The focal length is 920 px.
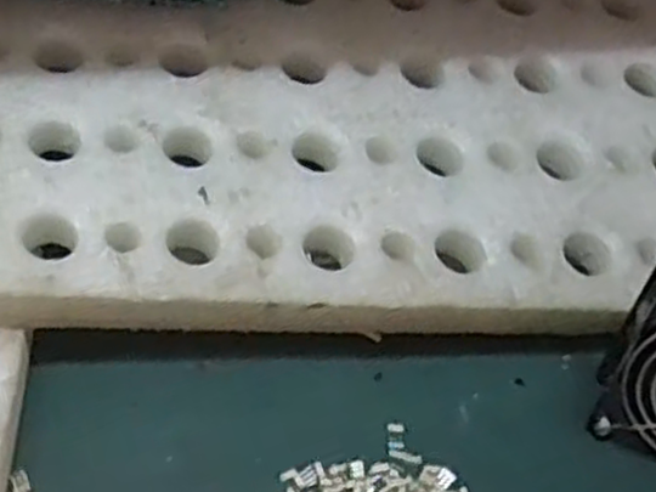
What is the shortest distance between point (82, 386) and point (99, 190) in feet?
0.330

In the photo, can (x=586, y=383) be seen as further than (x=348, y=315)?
Yes

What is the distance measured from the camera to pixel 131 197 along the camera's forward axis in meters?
0.460

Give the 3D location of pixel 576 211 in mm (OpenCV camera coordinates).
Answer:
(131, -18, 522)

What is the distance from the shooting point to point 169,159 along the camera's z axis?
1.573ft

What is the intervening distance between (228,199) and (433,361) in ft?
0.468

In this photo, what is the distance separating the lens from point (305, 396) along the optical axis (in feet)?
1.569

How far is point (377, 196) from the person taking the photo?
1.627ft

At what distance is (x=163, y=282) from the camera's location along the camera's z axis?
1.434 ft

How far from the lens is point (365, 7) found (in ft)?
1.864

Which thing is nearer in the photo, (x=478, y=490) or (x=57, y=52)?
(x=478, y=490)

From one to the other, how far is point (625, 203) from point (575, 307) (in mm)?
75

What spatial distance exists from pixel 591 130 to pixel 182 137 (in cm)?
23.7

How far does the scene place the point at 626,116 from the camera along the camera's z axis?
1.865 feet

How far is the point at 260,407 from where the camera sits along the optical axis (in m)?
0.470

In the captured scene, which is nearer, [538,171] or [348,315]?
[348,315]

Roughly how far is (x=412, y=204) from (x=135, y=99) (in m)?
0.159

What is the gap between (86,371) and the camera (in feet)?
1.524

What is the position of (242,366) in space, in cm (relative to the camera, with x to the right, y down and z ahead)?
(-4.7, 6.4, 48.7)

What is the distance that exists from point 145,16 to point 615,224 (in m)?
0.283

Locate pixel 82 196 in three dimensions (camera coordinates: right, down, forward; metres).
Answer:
(-0.124, -0.025, 0.452)
